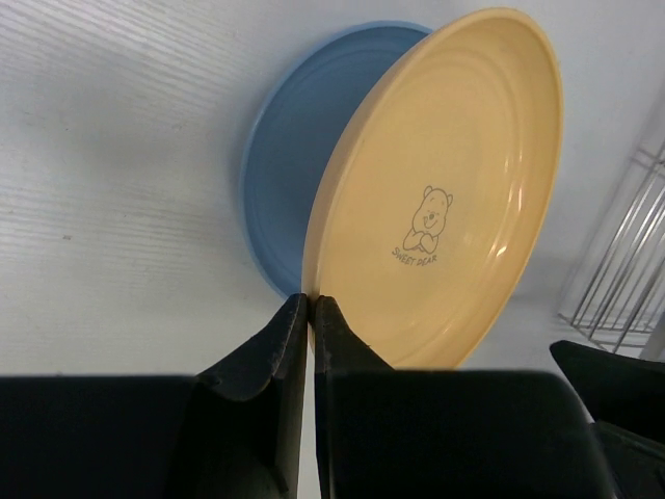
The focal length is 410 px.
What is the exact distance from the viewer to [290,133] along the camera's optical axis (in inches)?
9.82

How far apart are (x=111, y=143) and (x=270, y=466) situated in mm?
202

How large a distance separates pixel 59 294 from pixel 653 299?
704 millimetres

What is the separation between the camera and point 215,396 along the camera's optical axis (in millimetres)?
41

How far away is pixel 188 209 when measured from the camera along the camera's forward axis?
0.791ft

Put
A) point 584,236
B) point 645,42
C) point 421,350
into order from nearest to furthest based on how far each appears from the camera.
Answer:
point 421,350 < point 645,42 < point 584,236

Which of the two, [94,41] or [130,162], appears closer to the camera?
[94,41]

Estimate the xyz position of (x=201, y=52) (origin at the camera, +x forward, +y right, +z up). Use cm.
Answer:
(21.3, -6.7, 10.8)

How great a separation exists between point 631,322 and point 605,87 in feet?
1.195

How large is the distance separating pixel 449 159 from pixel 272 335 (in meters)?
0.143

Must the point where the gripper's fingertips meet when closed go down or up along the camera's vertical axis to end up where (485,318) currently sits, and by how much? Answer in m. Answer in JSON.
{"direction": "down", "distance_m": 0.024}

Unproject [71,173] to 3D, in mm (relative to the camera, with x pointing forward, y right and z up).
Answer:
(208, -133, 43)

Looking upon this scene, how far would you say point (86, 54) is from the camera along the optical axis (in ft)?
0.631

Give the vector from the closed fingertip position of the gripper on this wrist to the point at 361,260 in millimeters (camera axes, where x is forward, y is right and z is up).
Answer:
(30, 20, 15)

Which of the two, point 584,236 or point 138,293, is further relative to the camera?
point 584,236

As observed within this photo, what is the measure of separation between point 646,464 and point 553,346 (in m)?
0.102

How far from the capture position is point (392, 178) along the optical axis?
0.588 ft

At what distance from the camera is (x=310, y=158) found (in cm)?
26.1

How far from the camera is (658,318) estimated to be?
0.600 m

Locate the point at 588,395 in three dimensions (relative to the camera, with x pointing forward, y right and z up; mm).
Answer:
(293, 190, -102)

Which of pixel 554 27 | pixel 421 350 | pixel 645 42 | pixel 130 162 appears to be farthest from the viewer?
pixel 645 42

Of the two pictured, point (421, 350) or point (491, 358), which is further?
point (491, 358)

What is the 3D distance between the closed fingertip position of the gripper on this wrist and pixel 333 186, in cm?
4.3

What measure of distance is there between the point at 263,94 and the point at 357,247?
0.394ft

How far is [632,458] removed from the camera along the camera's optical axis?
20.2cm

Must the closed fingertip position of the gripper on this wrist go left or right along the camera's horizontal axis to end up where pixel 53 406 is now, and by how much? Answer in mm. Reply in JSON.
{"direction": "left", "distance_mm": 16}

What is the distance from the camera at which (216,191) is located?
0.803 ft
